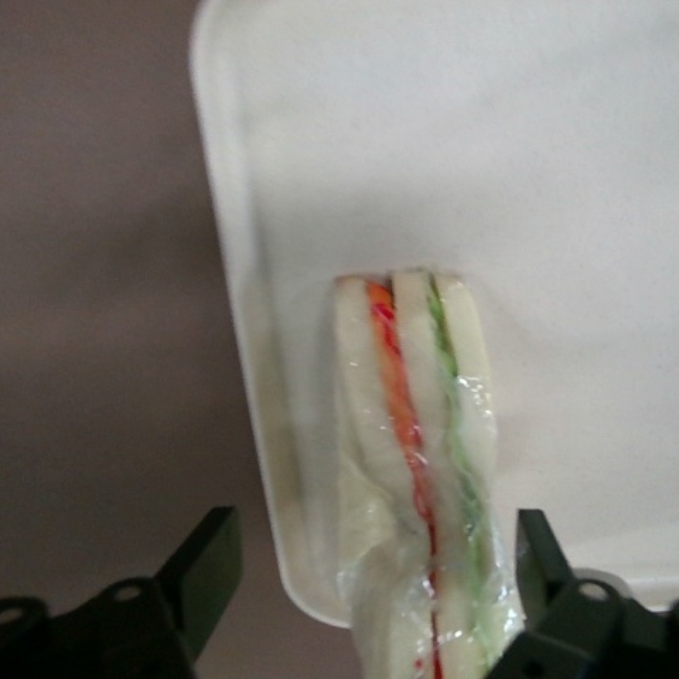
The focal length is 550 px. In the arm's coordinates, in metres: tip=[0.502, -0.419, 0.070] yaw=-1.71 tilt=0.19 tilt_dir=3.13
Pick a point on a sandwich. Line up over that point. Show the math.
Sandwich: at (419, 426)
Going straight down, the gripper lands at: (383, 493)
Gap right in the picture ~ 0.012 m
Gap up in the picture ~ 0.019 m
Picture right, in the arm's axes = (cos(yaw), sin(yaw)) = (cos(-1.71), sin(-1.71)) = (-0.139, -0.990)
Picture up, in the arm's axes = (-sin(yaw), cos(yaw)) = (0.990, -0.139)
Move = gap right * picture right + gap up * picture up = 0.012 * (-0.139, -0.990) + 0.019 * (0.990, -0.139) = (0.017, -0.015) m
Target = tip + move = (0.502, -0.419) + (0.017, -0.015) = (0.519, -0.434) m
Distance to move = sqrt(0.017**2 + (-0.015)**2) = 0.023 m
Already lined up (within 0.02 m)? 0.023 >= 0.02, so no
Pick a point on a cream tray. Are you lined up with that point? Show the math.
Cream tray: at (645, 283)
Going straight down, the gripper lands at: (383, 493)
Gap right in the picture ~ 0.100 m
Gap up in the picture ~ 0.055 m
Picture right, in the arm's axes = (cos(yaw), sin(yaw)) = (cos(-1.71), sin(-1.71)) = (-0.139, -0.990)
Picture up, in the arm's axes = (-sin(yaw), cos(yaw)) = (0.990, -0.139)
Move = gap right * picture right + gap up * picture up = 0.100 * (-0.139, -0.990) + 0.055 * (0.990, -0.139) = (0.041, -0.107) m
Target = tip + move = (0.502, -0.419) + (0.041, -0.107) = (0.543, -0.526) m
Distance to move = sqrt(0.041**2 + (-0.107)**2) = 0.115 m
Lined up (within 0.02 m)? 0.115 >= 0.02, so no
